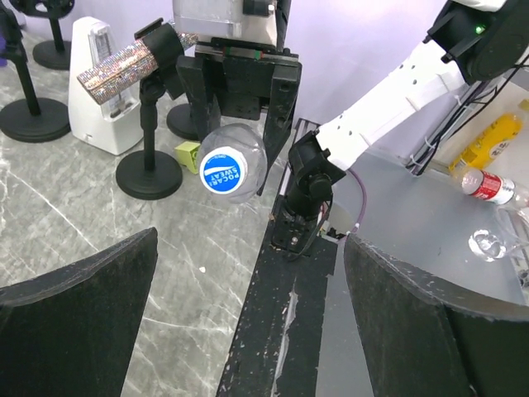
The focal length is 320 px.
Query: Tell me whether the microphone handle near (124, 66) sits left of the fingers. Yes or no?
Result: yes
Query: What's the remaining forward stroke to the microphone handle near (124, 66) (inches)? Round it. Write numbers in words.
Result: eleven inches
